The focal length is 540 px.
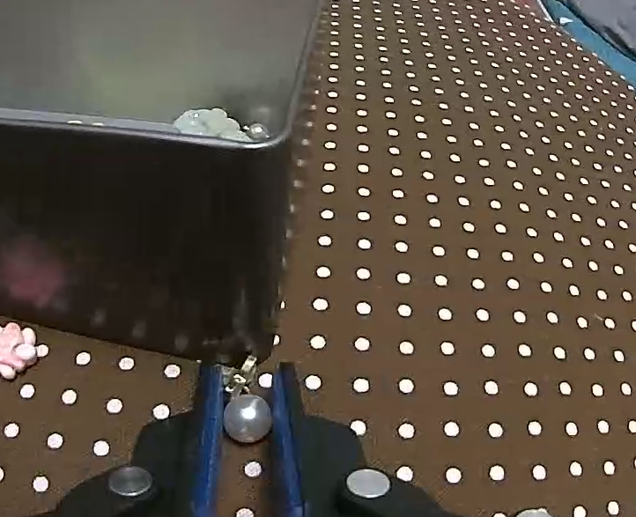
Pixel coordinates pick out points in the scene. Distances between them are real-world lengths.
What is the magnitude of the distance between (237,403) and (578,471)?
3.57 inches

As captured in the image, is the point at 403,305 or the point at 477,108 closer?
the point at 403,305

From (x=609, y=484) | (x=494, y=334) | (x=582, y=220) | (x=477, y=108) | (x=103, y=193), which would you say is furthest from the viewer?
(x=477, y=108)

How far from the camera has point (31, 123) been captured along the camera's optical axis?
0.084 meters

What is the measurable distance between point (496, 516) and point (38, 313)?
126 millimetres

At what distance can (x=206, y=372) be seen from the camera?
4.53 inches

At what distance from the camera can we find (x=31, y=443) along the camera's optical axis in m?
0.111

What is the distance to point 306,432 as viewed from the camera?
3.78 inches

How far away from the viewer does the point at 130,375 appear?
0.421 feet

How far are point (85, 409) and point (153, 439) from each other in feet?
0.127

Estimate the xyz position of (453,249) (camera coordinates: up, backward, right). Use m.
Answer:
(0.003, -0.169, 0.043)

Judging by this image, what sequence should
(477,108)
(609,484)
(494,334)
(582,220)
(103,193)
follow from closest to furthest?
1. (103,193)
2. (609,484)
3. (494,334)
4. (582,220)
5. (477,108)

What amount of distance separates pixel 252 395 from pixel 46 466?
0.171 ft

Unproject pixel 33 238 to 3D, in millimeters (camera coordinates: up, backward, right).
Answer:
(4, -106, -61)

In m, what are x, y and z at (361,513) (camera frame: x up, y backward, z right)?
(-0.038, -0.076, 0.007)

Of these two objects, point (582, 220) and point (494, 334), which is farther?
point (582, 220)

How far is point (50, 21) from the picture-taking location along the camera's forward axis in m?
0.160

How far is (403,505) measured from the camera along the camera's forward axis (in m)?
0.076

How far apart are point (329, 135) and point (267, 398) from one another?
0.109 m

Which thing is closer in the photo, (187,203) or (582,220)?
(187,203)

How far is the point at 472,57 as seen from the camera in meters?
0.260

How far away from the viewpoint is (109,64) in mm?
173

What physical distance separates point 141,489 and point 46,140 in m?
0.061
